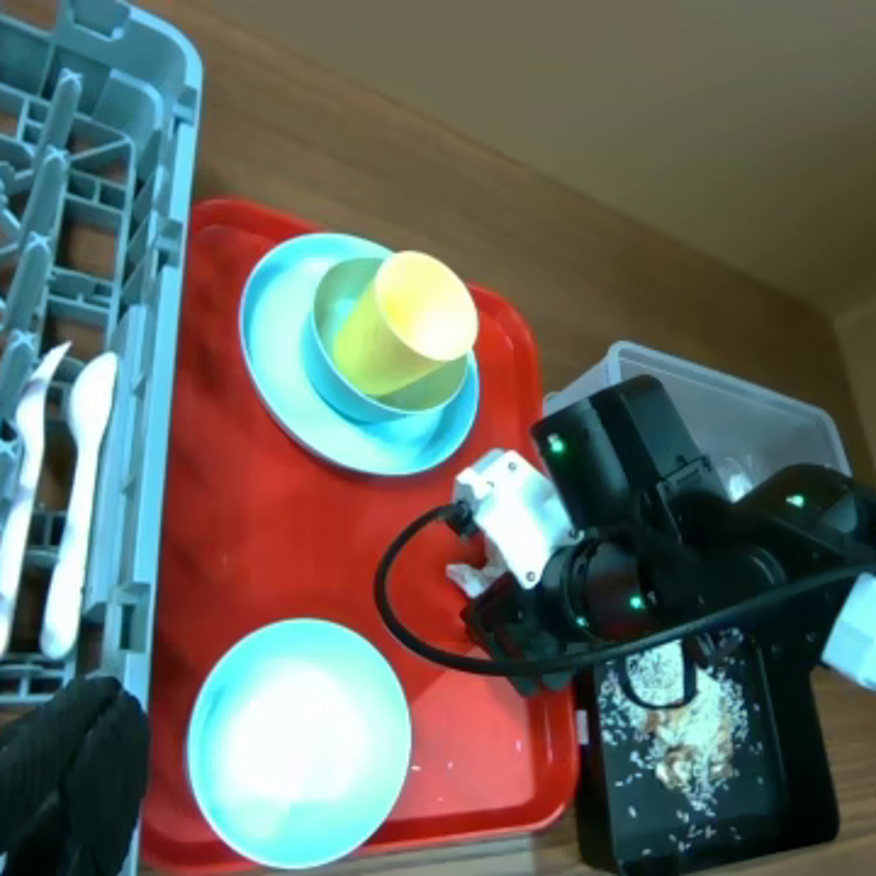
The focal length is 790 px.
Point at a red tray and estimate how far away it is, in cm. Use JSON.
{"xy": [283, 524], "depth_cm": 47.9}
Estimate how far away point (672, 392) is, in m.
0.66
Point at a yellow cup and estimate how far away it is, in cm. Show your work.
Position in the image: (412, 324)
Opposite edges: (333, 356), (463, 285)
Size in the image = √((463 - 333)² + (356 - 285)²) = 148 px
Real size ≈ 9.5 cm
Depth = focal length × real size / size in the image = 790 × 9.5 / 148 = 50.7 cm
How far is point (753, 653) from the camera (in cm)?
71.0
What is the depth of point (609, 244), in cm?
81.9
